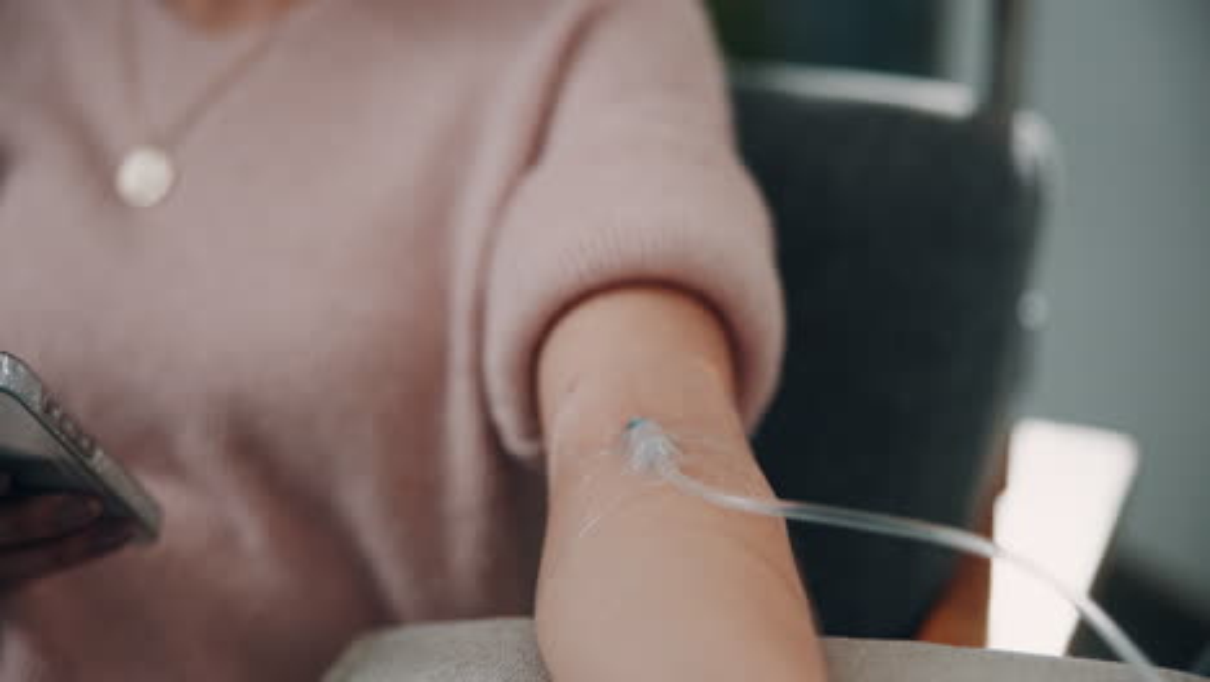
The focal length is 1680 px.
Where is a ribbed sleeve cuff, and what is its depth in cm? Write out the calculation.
Position in the image: (629, 249)
Opposite edges: (487, 308), (766, 223)
Apparent size = √((766 − 487)² + (308 − 223)²) = 292 px
Real size ≈ 13.5 cm
Depth = focal length × real size / apparent size = 1680 × 13.5 / 292 = 77.7 cm
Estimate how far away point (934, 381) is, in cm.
96.2
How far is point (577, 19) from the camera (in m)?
0.922
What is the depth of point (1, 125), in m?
0.932
